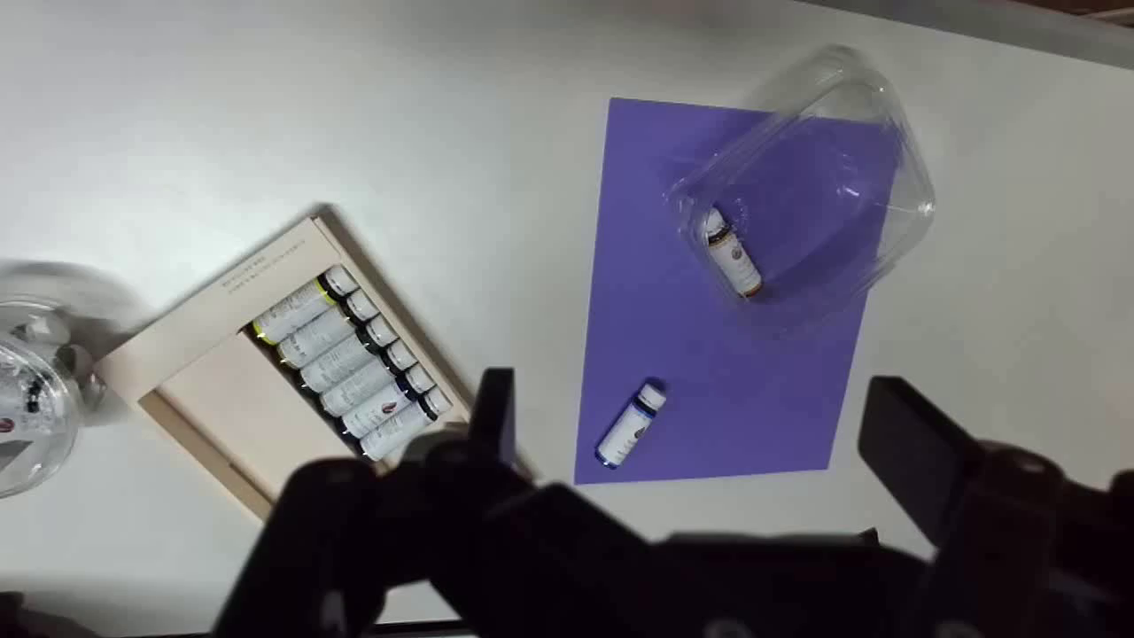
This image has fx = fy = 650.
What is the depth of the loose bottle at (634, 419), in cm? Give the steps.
Actual size: about 8.8 cm
Endpoints: (602, 465), (661, 383)
Apparent size = sqrt((661 - 602)^2 + (465 - 383)^2) = 101 px
Depth = focal length * actual size / apparent size = 650 * 8.8 / 101 = 56.6 cm
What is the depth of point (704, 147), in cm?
51.2
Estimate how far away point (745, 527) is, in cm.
65.1
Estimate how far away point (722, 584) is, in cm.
7.7
